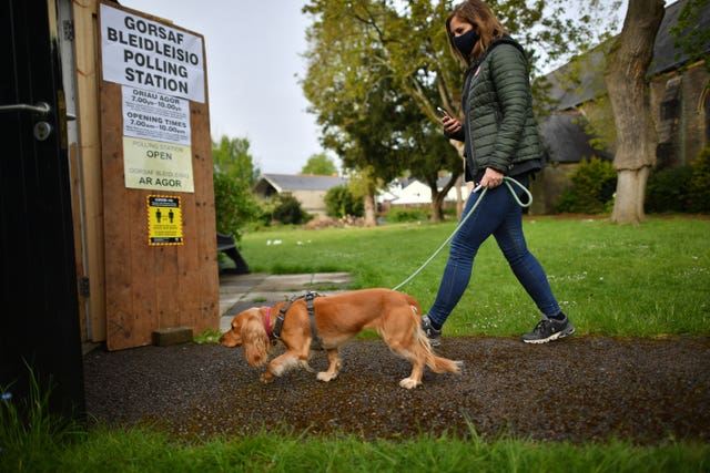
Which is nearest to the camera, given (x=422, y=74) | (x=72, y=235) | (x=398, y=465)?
(x=398, y=465)

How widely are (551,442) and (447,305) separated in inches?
59.0

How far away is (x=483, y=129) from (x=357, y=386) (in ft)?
6.49

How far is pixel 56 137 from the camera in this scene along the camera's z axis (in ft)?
7.07

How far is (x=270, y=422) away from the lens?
2.45m

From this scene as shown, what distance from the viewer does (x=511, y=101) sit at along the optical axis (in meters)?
3.23

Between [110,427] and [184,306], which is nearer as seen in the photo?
[110,427]

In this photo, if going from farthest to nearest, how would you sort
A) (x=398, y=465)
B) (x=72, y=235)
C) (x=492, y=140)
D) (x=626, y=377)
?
(x=492, y=140) > (x=626, y=377) > (x=72, y=235) > (x=398, y=465)

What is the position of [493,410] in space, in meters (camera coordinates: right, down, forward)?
(0.71, 0.90, 2.44)

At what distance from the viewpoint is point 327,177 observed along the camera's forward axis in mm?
74125

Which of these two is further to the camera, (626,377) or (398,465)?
(626,377)

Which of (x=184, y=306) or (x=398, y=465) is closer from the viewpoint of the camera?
(x=398, y=465)

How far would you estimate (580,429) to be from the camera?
7.16ft

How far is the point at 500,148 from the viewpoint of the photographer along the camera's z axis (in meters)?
3.25

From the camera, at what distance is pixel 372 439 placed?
2184mm

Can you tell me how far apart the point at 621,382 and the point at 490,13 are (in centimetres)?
262

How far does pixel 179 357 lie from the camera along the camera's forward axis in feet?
12.3

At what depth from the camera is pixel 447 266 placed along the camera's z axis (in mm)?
3486

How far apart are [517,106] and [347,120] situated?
81.2ft

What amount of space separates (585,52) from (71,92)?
18.9 metres

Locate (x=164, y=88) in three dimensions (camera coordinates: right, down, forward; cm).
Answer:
(-170, -133, 422)

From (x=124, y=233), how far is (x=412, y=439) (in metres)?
3.08

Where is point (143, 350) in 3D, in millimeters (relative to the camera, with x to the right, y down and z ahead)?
(-1771, 958, 3949)
